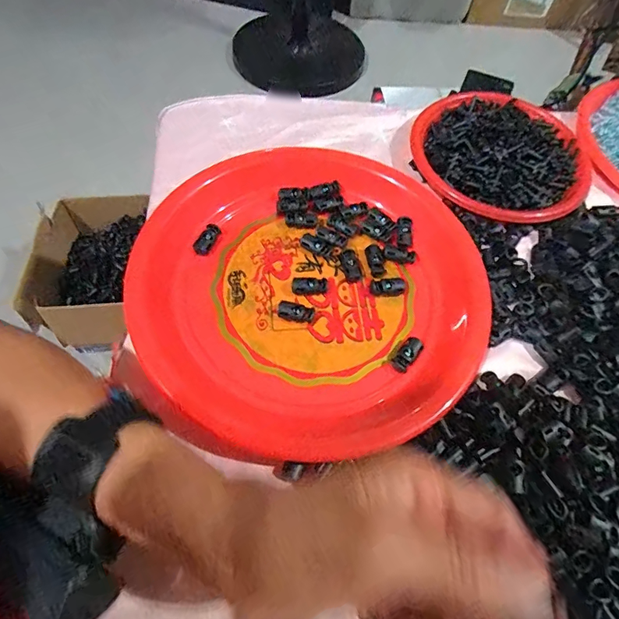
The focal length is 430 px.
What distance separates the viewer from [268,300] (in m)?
0.329

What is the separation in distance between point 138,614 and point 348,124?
16.42 inches

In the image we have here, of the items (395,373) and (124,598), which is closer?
(124,598)

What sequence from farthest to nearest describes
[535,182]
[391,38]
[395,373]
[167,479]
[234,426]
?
[391,38] → [535,182] → [395,373] → [234,426] → [167,479]

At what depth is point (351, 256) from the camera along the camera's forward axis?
348mm

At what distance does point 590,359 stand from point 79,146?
1.564 meters

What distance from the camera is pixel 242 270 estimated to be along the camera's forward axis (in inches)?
13.36

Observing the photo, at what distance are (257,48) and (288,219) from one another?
4.242 ft

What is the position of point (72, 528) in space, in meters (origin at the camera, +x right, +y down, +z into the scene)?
(-0.111, 0.102, 0.205)

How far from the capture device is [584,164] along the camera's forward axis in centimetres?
39.7

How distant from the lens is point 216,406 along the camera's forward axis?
275mm

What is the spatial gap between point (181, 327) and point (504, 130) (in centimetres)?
32.9

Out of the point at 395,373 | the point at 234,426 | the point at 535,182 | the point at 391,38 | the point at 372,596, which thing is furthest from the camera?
the point at 391,38

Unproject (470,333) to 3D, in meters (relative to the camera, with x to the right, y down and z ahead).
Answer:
(0.116, 0.017, 0.314)

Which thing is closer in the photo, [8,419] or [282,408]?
[8,419]

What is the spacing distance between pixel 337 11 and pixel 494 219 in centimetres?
127.6

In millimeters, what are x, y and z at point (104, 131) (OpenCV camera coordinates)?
(-645, -562, 1341)

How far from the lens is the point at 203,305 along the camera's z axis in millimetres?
323

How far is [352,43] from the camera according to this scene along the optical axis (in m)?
1.374

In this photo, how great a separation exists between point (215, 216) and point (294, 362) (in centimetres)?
14.4

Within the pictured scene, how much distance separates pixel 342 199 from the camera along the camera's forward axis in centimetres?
37.4

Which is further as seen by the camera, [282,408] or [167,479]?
[282,408]

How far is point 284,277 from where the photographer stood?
0.341 meters
